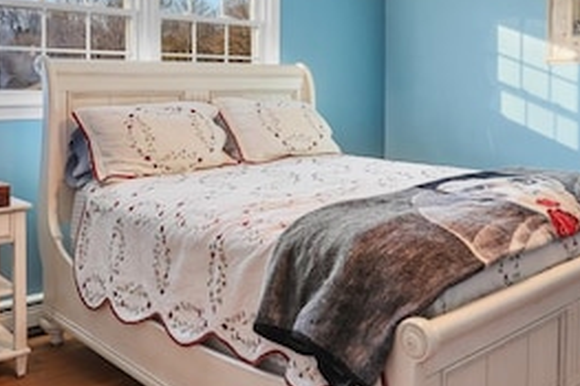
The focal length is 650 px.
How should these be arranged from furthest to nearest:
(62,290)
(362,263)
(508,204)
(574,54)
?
(574,54), (62,290), (508,204), (362,263)

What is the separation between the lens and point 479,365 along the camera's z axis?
1.71m

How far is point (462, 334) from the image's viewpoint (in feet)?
5.14

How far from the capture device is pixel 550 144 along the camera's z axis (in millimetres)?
3826

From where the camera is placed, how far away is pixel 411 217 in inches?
69.4

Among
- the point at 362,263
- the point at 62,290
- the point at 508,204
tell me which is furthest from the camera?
the point at 62,290

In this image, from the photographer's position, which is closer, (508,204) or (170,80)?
(508,204)

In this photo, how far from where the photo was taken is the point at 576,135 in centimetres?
370

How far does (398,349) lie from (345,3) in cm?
332

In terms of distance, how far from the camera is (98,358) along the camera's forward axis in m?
3.05

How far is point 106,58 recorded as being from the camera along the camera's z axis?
343 cm

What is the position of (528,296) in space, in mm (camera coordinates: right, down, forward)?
(629, 263, 1745)

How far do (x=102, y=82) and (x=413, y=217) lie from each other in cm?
189

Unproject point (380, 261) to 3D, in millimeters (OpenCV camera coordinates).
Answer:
(222, 155, 1607)

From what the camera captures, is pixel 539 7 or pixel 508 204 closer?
pixel 508 204

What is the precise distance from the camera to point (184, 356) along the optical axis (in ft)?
7.46

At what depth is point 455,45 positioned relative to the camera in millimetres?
4240

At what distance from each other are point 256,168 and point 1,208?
105cm

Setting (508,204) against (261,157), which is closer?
(508,204)

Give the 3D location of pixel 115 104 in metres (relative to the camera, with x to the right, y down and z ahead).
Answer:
(-0.82, -0.43, 3.14)

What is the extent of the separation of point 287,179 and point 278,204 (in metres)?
0.54

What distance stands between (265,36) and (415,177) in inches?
69.1

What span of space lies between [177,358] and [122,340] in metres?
0.41
